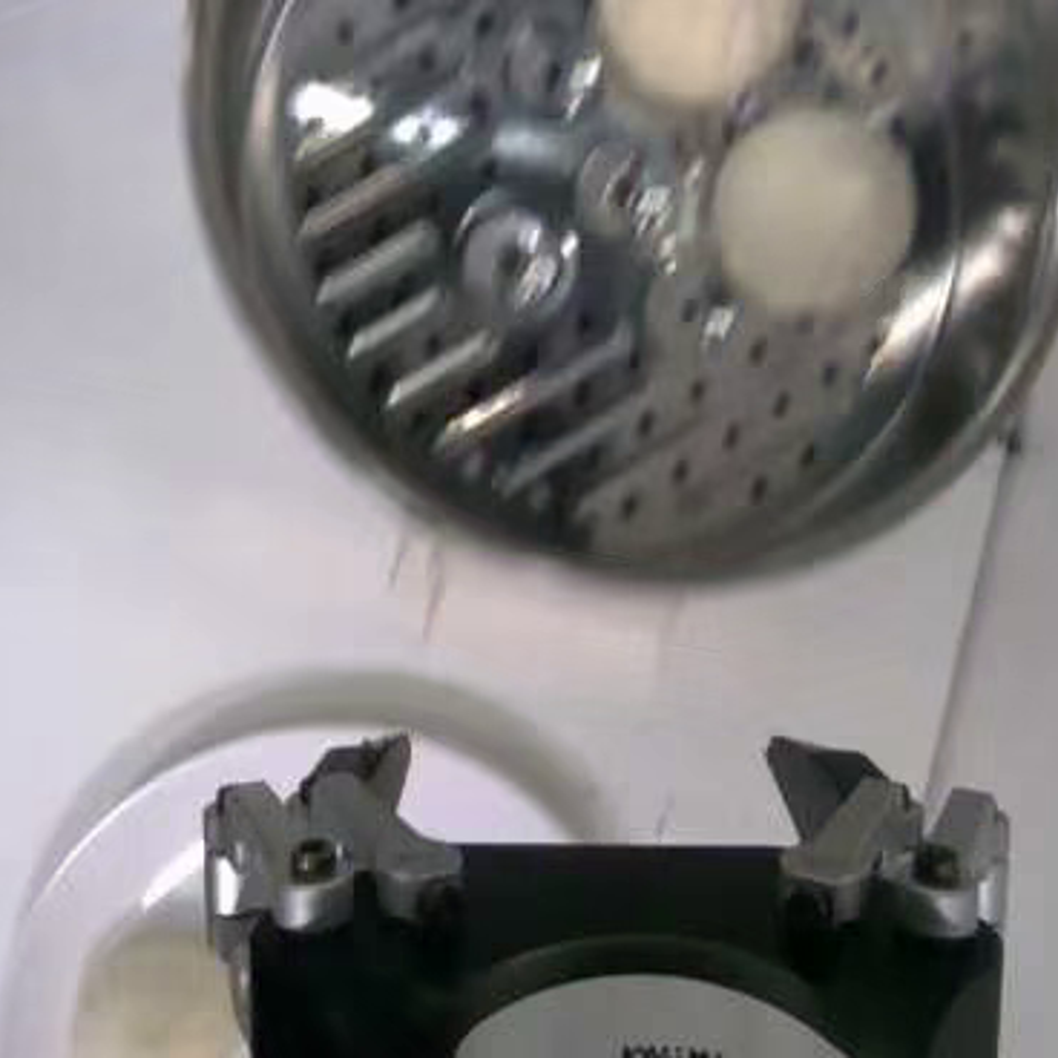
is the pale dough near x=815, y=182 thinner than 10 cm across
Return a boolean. true
